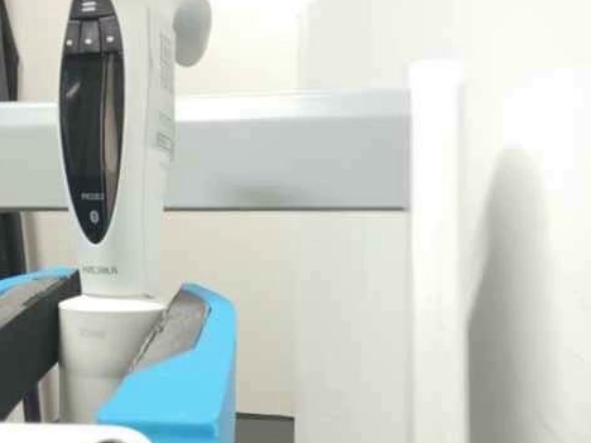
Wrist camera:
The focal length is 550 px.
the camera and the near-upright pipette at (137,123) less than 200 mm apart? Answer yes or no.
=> Yes.
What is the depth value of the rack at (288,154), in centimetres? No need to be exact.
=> Approx. 24 cm.
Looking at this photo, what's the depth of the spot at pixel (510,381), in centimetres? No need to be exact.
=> Approx. 26 cm.
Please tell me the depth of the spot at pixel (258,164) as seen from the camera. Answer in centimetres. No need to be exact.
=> Approx. 24 cm.
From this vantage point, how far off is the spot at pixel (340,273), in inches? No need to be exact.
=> Approx. 17 in.
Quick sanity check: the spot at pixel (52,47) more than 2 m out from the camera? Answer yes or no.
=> No.
